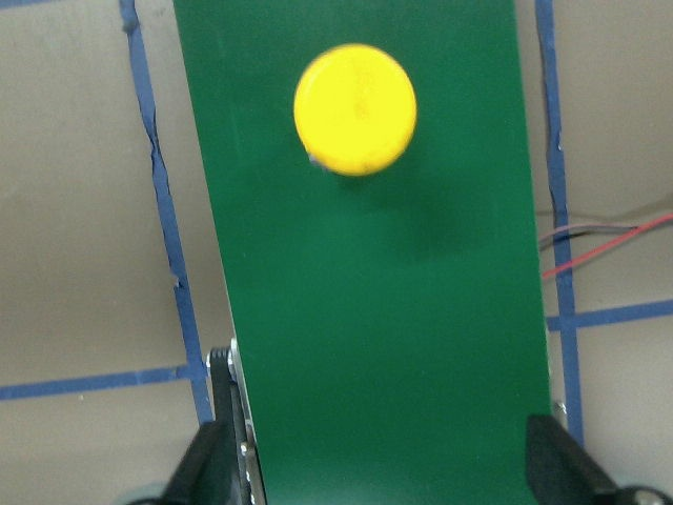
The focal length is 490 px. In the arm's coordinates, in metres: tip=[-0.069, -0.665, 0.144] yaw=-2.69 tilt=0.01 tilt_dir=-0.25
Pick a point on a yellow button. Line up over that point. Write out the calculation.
Yellow button: at (353, 97)
Going straight down, the gripper lands at: (365, 353)
Error right in the image ≈ -0.004 m
Error up in the image ≈ 0.114 m
Image right, in the arm's axes = (cos(yaw), sin(yaw)) = (cos(-2.69), sin(-2.69)) = (-0.900, -0.436)
Image up, in the arm's axes = (-sin(yaw), cos(yaw)) = (0.436, -0.900)
Move = error right * image right + error up * image up = -0.004 * (-0.900, -0.436) + 0.114 * (0.436, -0.900) = (0.053, -0.101) m
New position = tip + move = (-0.069, -0.665) + (0.053, -0.101) = (-0.016, -0.766) m
Distance to move = sqrt(0.053^2 + (-0.101)^2) = 0.114 m
Lined up before the move (within 0.02 m)? 0.114 >= 0.02, so no
